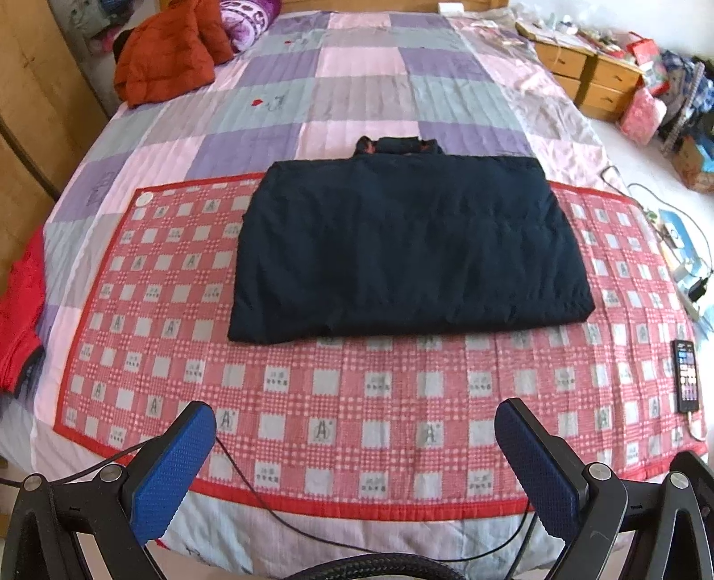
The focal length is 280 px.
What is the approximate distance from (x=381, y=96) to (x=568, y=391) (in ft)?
3.001

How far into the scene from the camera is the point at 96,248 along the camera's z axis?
591mm

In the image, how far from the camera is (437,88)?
0.790 metres

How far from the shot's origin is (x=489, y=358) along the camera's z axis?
0.468 meters

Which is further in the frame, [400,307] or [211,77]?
[211,77]

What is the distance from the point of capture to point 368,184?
56.8 cm

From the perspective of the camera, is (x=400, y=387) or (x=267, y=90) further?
(x=267, y=90)

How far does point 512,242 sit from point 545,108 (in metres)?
0.690

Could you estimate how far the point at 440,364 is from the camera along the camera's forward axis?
469 mm

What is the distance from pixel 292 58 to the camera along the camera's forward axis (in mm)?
925

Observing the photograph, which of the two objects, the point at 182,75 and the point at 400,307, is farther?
the point at 182,75

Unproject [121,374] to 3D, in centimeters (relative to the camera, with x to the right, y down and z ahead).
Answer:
(-46.7, 15.7, 45.9)

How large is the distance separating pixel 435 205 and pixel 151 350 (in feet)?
1.994

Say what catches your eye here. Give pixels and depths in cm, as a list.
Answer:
- patchwork quilt (357, 89): 80.4 cm
- red checked mat (339, 397): 45.5 cm
- dark jacket (408, 243): 50.7 cm

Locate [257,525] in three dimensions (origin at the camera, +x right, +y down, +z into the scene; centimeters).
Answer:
(-15.3, 35.9, 35.5)

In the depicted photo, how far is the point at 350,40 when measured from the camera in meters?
0.975

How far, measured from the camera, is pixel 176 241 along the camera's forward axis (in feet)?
1.929

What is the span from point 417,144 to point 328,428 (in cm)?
62.0
